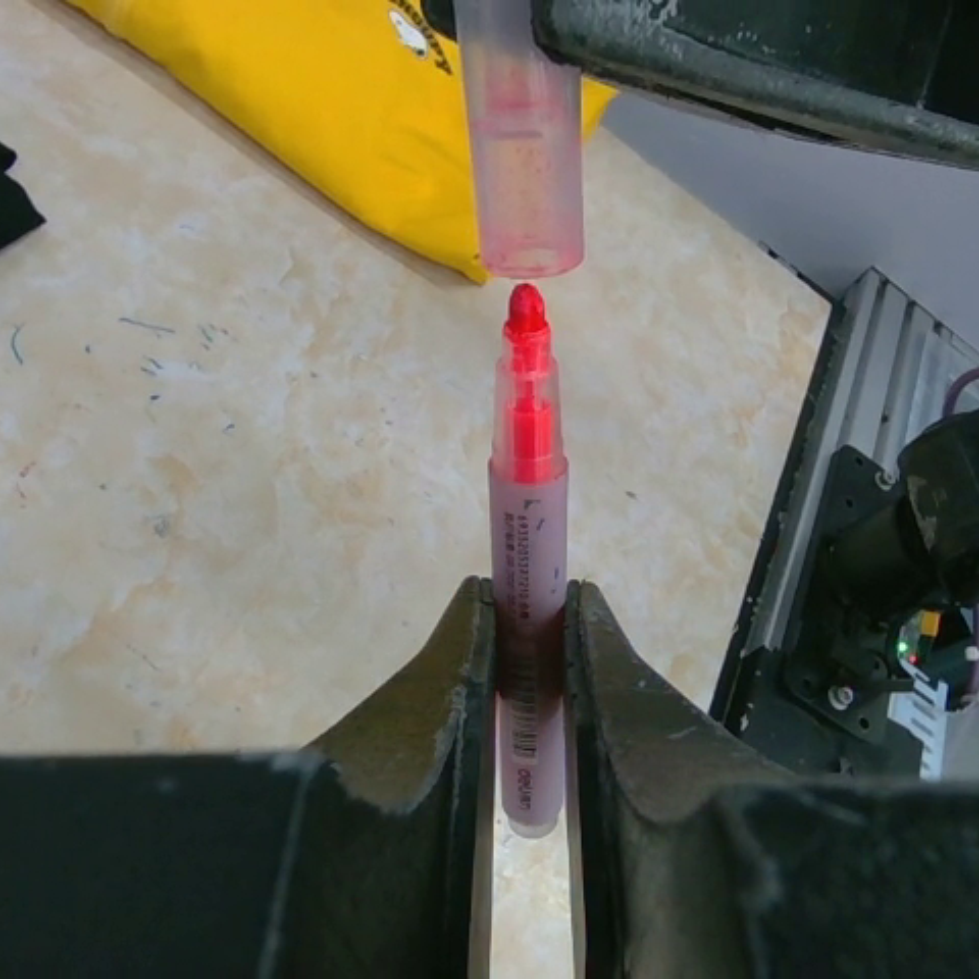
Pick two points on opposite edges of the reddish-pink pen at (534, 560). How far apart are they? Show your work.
True size ≈ 1.0 cm
Opposite edges: (494, 560), (565, 560)
Size in pixels = 565 - 494 = 71 px
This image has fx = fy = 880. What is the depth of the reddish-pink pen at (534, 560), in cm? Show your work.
Distance from the camera = focal length * true size / size in pixels = 880 * 1.0 / 71 = 12.4 cm
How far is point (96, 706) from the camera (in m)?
0.325
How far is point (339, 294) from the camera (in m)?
0.466
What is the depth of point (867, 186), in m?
0.677
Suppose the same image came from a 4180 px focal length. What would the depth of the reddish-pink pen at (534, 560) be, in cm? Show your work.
Distance from the camera = focal length * true size / size in pixels = 4180 * 1.0 / 71 = 58.9 cm
